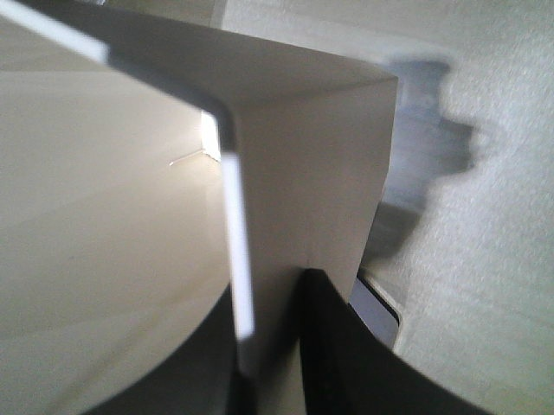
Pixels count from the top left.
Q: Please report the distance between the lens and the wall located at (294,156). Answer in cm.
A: The camera is 9.7 cm from the wall located at (294,156).
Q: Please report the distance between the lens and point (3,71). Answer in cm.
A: The camera is 30.3 cm from point (3,71).
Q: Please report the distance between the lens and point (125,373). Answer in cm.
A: The camera is 25.9 cm from point (125,373).
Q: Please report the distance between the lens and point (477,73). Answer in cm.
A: The camera is 64.3 cm from point (477,73).
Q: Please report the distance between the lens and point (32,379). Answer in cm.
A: The camera is 23.9 cm from point (32,379).
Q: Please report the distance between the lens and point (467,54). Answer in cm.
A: The camera is 64.2 cm from point (467,54).
